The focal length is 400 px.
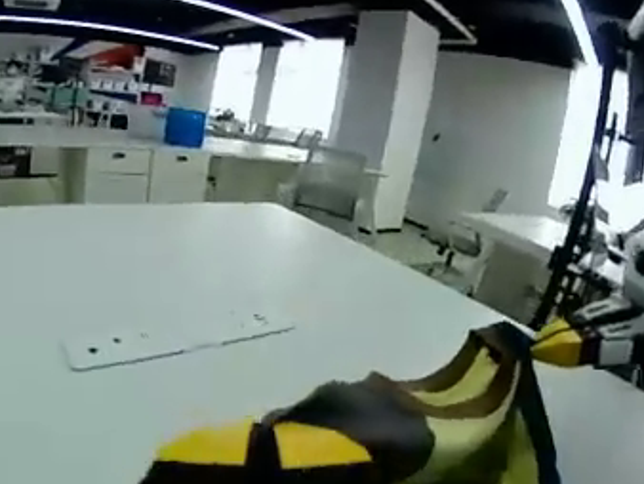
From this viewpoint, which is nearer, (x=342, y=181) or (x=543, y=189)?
(x=342, y=181)

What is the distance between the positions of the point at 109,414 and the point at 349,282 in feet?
1.67

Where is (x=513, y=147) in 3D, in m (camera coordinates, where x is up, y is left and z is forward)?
(1.123, -2.332, 4.359)

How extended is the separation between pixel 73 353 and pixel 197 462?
1.178ft

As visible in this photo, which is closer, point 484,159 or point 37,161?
point 37,161

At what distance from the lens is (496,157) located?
4502 millimetres

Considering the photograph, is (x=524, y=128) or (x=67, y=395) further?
(x=524, y=128)

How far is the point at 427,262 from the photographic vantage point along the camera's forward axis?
12.330 ft

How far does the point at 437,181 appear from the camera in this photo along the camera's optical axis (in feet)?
16.44

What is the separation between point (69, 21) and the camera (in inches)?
170.28

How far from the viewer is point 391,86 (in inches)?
162.18

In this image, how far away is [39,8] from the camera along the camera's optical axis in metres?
3.73

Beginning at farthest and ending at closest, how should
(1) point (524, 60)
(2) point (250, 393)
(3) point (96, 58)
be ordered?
(3) point (96, 58)
(1) point (524, 60)
(2) point (250, 393)

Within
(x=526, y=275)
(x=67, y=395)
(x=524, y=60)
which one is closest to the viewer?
(x=67, y=395)

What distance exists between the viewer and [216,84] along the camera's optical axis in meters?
5.88

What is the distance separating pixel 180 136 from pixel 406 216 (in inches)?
138.15

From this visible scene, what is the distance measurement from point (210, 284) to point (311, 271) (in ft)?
0.71

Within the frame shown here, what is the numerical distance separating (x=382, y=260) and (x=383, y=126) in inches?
141.82

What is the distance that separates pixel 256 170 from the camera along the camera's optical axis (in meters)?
3.18

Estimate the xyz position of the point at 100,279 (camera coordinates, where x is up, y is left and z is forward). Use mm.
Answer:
(-53, 322, 521)

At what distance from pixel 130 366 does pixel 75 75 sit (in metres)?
5.93

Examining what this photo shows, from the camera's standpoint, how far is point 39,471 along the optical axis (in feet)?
0.68

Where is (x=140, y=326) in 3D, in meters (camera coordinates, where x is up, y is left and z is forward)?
(-0.102, 0.216, 0.439)
